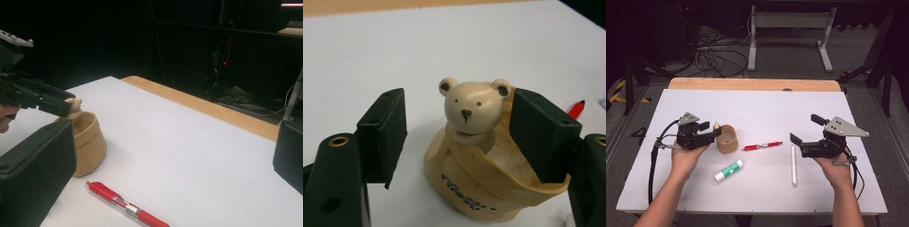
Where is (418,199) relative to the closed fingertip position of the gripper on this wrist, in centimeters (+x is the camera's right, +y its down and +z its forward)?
(-2.6, 7.0, 4.8)

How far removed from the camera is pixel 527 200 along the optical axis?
107mm

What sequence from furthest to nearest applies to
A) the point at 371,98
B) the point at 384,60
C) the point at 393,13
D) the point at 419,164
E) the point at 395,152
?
the point at 393,13 → the point at 384,60 → the point at 371,98 → the point at 419,164 → the point at 395,152

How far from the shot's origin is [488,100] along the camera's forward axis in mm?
93

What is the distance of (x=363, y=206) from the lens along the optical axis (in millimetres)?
49

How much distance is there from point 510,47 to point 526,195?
0.921 ft

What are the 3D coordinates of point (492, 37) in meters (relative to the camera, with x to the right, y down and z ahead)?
(0.063, -0.125, 0.341)

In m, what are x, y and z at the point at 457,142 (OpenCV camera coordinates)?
(0.002, 0.015, 0.109)

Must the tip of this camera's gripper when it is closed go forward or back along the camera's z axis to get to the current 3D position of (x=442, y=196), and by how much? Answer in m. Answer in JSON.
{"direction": "forward", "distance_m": 0.054}

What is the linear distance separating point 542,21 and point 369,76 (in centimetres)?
37.8

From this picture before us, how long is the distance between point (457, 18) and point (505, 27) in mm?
88

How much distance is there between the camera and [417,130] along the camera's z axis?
19.4 cm

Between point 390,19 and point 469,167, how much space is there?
0.275 meters

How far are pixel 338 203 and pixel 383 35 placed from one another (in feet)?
0.878

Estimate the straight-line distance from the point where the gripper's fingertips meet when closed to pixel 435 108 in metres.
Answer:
0.110

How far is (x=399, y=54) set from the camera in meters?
0.257

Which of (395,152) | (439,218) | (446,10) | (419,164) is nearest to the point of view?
(395,152)

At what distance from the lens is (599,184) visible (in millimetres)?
59

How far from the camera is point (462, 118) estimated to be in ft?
0.306

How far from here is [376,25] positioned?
0.282 metres

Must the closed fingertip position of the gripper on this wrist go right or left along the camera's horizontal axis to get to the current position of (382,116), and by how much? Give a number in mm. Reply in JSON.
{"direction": "left", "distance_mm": 26}

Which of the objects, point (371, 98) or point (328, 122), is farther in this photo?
point (371, 98)

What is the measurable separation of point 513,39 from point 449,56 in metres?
0.139

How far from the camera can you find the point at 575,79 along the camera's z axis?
320 mm

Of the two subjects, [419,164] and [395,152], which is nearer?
[395,152]

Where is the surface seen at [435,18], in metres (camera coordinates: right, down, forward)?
(-0.032, -0.155, 0.333)

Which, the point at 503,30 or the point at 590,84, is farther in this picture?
the point at 503,30
